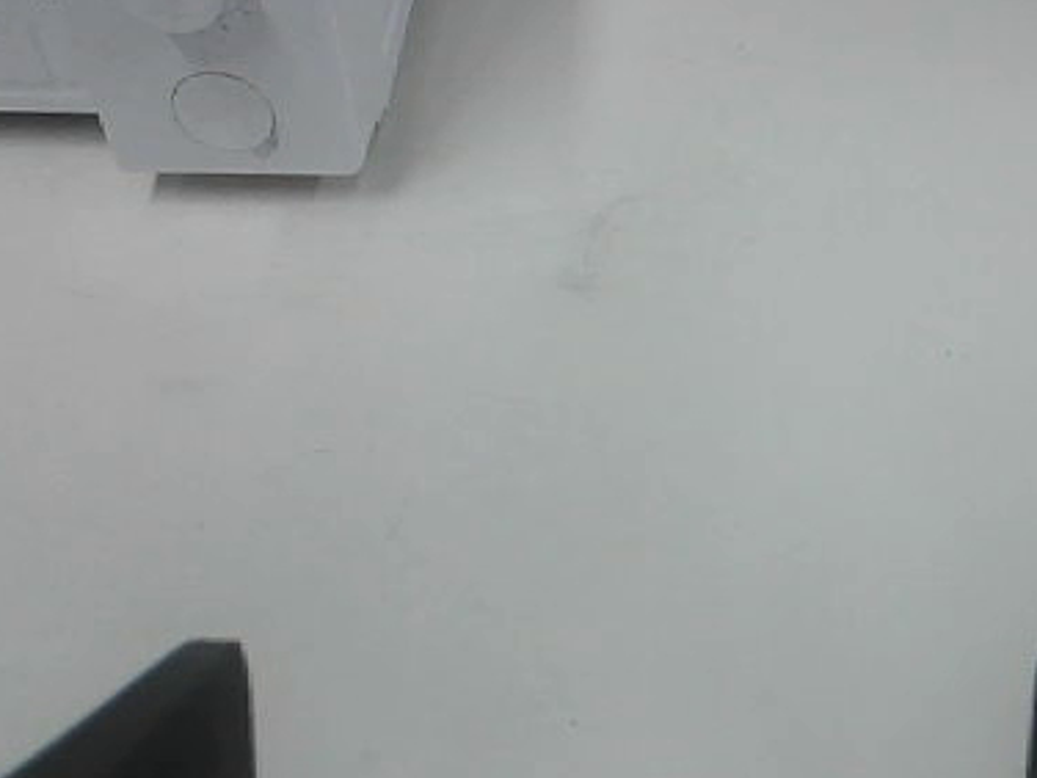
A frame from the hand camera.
To fit around the round button @ 219,111, the fingers should spread 4cm.
